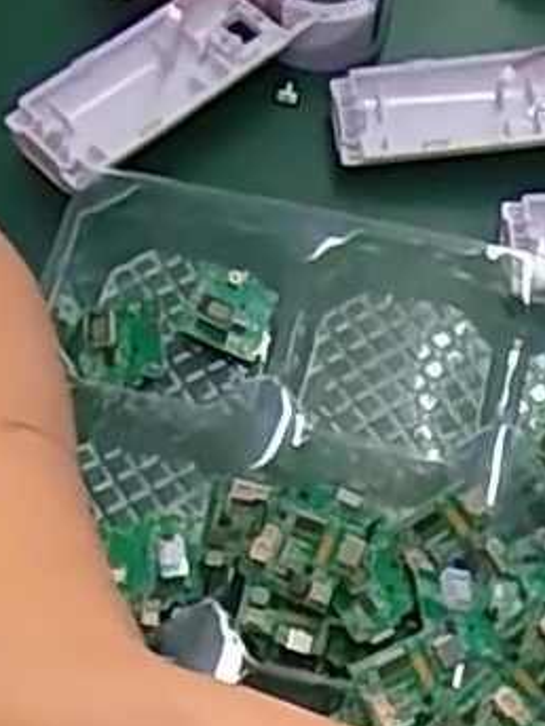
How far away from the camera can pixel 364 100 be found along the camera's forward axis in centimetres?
49.0

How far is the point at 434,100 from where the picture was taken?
49.4 cm

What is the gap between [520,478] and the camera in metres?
0.411

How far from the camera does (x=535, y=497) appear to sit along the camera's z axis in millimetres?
410

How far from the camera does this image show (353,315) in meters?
0.447

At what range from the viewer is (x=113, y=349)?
0.433 metres

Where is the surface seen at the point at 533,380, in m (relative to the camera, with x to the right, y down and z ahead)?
(0.095, 0.006, 0.435)

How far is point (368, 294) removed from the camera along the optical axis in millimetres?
448

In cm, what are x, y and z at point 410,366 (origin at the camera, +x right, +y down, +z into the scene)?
(5.0, 0.1, 43.7)

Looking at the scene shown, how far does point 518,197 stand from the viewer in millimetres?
470

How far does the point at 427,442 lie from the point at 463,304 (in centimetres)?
5.9

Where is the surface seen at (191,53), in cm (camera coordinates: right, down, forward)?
(-3.1, -11.9, 48.8)

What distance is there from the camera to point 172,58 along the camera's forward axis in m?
0.486

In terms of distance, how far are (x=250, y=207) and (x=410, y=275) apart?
0.066m

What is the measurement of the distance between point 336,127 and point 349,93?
15 mm

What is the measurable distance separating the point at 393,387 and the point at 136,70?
6.35 inches
